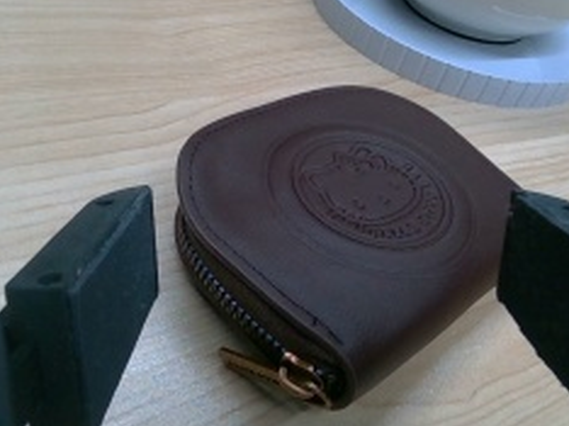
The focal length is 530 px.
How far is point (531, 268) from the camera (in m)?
0.09
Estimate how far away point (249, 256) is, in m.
0.13
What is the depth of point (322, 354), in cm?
11.6
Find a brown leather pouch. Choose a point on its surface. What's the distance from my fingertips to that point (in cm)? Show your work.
Where the fingertips would meet: at (322, 227), depth: about 11.4 cm
Brown leather pouch: at (344, 210), depth: about 14.6 cm
Ahead = object depth - fingertip depth = 14.6 - 11.4 = 3.2 cm
Right of the fingertips: about 0.9 cm
Down from the fingertips: about -0.3 cm
Distance = sqrt(ahead^2 + right^2 + down^2) = sqrt(3.2^2 + 0.9^2 + (-0.3)^2) = 3.3 cm
